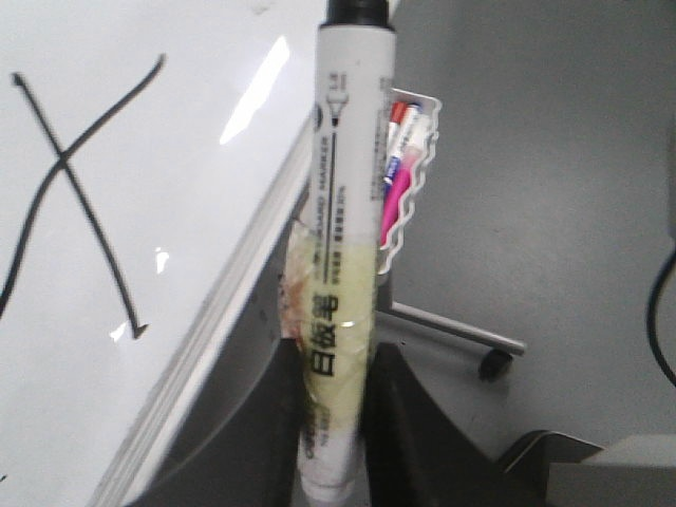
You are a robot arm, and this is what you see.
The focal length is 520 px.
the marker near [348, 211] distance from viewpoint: 10.3 centimeters.
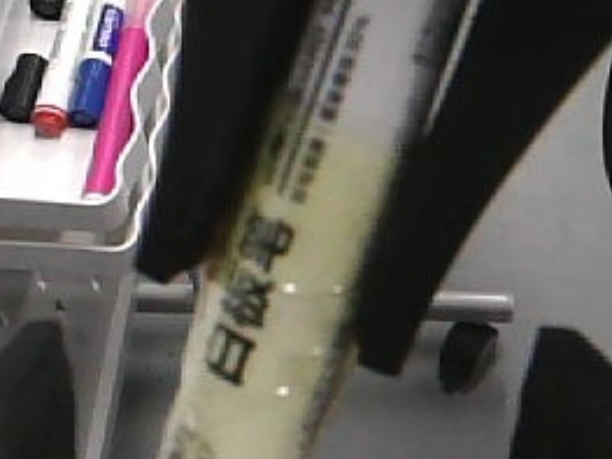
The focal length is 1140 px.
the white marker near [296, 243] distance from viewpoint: 12.3 centimeters.
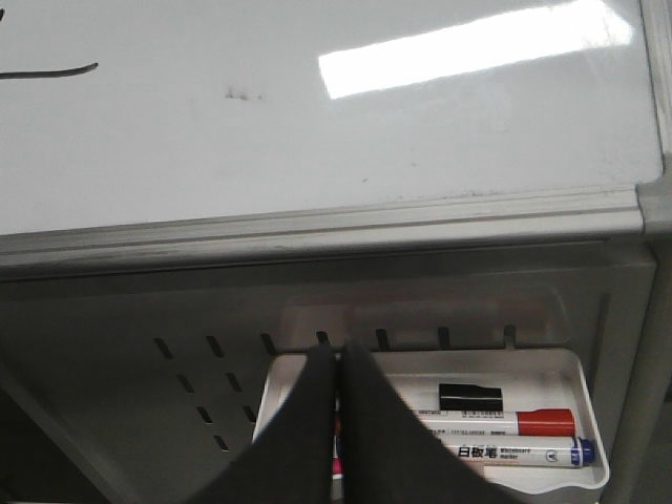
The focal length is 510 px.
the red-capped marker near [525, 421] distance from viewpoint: 30.4 centimeters.
